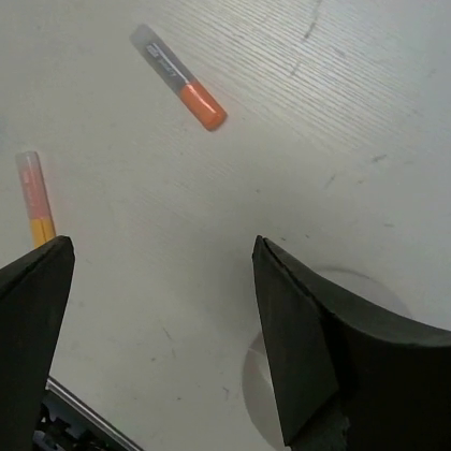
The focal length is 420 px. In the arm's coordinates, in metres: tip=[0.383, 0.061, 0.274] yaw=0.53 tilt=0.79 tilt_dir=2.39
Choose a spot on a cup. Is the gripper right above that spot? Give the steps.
Cup: at (261, 388)
Where the gripper would land: (250, 181)
Gap right in the picture ≈ 0.021 m
Gap up in the picture ≈ -0.185 m
Picture right, in the arm's axes = (cos(yaw), sin(yaw)) = (cos(0.53), sin(0.53)) = (0.863, 0.506)
Picture up, in the arm's axes = (-sin(yaw), cos(yaw)) = (-0.506, 0.863)
Move = gap right × picture right + gap up × picture up = 0.021 × (0.863, 0.506) + (-0.185) × (-0.506, 0.863) = (0.112, -0.149) m
Goal = tip + move = (0.383, 0.061) + (0.112, -0.149) = (0.495, -0.088) m
Length of the move = √(0.112² + (-0.149)²) = 0.186 m
Lined up (within 0.02 m)? 0.186 ≥ 0.02, so no
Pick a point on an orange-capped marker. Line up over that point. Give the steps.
Orange-capped marker: at (180, 78)
Where the gripper would land: (250, 181)
Gap right in the picture ≈ -0.065 m
Gap up in the picture ≈ 0.093 m
Picture right, in the arm's axes = (cos(yaw), sin(yaw)) = (cos(0.53), sin(0.53)) = (0.863, 0.506)
Picture up, in the arm's axes = (-sin(yaw), cos(yaw)) = (-0.506, 0.863)
Move = gap right × picture right + gap up × picture up = -0.065 × (0.863, 0.506) + 0.093 × (-0.506, 0.863) = (-0.103, 0.047) m
Goal = tip + move = (0.383, 0.061) + (-0.103, 0.047) = (0.280, 0.108) m
Length of the move = √((-0.103)² + 0.047²) = 0.113 m
Lined up before the move (within 0.02 m)? 0.113 ≥ 0.02, so no
